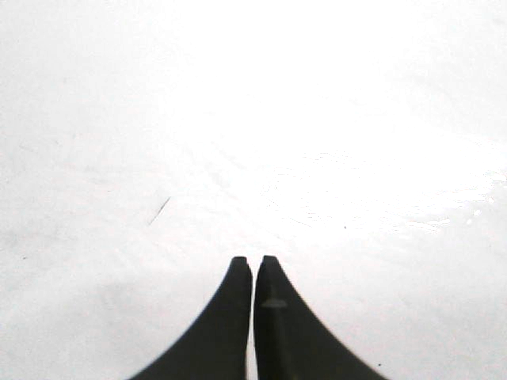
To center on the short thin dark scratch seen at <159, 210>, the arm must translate left.
